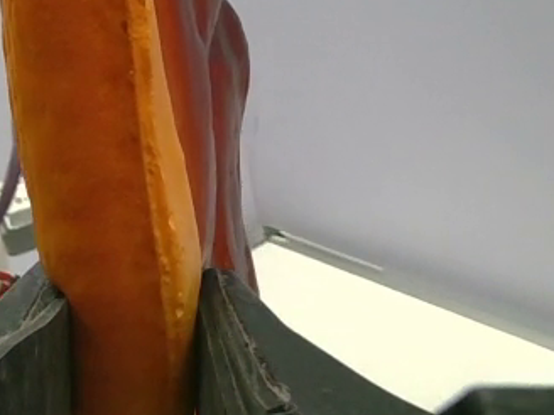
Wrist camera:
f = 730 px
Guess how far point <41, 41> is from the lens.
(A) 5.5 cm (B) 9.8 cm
(B)
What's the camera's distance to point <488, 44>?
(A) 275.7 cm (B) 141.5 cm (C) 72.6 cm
(C)
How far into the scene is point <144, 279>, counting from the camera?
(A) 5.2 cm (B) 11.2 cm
(B)
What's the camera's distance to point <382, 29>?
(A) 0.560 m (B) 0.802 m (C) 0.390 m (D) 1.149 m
(B)
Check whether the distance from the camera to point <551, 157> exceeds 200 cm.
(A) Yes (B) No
(B)
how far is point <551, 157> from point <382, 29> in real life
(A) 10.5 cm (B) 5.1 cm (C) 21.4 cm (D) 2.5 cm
(C)
